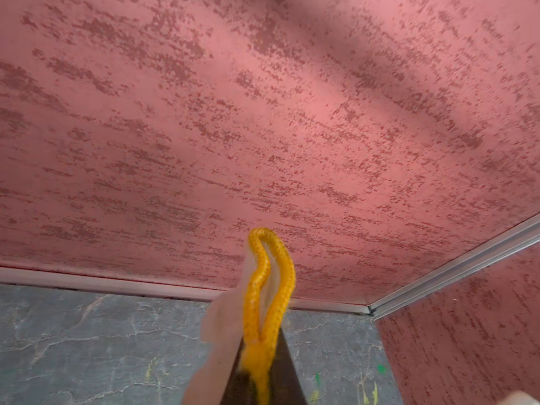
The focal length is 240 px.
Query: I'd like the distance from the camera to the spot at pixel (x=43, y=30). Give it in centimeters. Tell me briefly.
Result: Measured from the camera, the spot at pixel (x=43, y=30) is 16.8cm away.
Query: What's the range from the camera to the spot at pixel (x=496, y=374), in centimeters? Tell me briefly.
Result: The spot at pixel (x=496, y=374) sits 52.7cm from the camera.
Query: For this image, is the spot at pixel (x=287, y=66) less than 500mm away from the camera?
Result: yes
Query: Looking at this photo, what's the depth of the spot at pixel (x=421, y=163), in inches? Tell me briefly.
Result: The spot at pixel (x=421, y=163) has a depth from the camera of 12.9in.
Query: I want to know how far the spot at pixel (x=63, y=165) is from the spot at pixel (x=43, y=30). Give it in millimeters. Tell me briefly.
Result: distance from the spot at pixel (x=63, y=165) to the spot at pixel (x=43, y=30) is roughly 130mm
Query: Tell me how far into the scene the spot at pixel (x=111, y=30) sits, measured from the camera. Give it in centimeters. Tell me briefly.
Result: From where the picture was taken, the spot at pixel (x=111, y=30) is about 17.4cm away.
